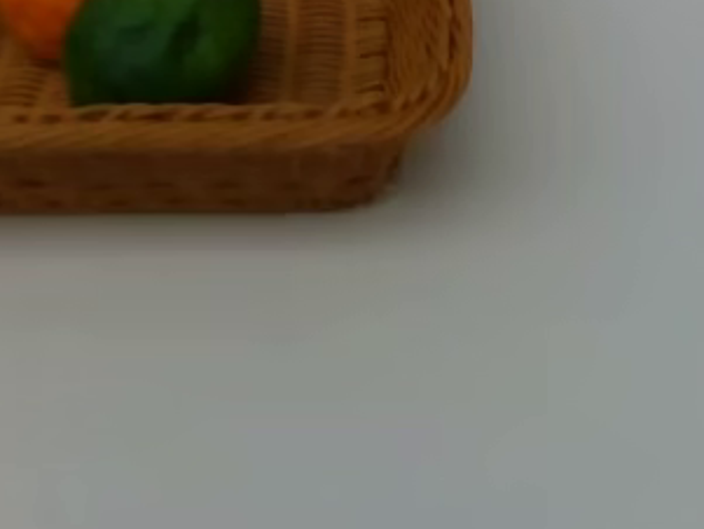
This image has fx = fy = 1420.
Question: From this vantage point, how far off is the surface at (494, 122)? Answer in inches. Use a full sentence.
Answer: The camera is separated from the surface at (494, 122) by 23 inches.

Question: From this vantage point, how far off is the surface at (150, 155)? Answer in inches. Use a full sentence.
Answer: The camera is separated from the surface at (150, 155) by 20 inches.

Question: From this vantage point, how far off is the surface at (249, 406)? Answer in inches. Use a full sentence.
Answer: The camera is separated from the surface at (249, 406) by 19 inches.

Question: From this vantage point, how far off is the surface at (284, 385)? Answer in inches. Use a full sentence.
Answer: The camera is separated from the surface at (284, 385) by 19 inches.

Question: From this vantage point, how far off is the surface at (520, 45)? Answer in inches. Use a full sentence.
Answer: The camera is separated from the surface at (520, 45) by 25 inches.

